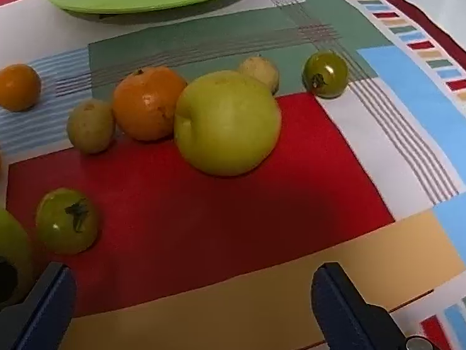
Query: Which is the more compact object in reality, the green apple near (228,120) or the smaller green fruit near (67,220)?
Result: smaller green fruit
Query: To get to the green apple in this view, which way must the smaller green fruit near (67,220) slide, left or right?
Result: right
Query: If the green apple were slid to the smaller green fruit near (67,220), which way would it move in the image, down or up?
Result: down
